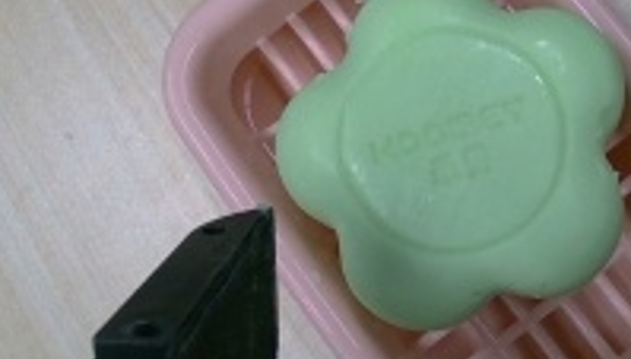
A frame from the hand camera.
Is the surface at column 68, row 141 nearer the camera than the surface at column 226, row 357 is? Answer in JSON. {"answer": false}
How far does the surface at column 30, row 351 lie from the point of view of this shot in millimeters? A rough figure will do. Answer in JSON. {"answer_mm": 191}
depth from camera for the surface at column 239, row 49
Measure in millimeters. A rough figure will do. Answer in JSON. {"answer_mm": 156}
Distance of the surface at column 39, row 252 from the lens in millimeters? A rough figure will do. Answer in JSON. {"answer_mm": 193}
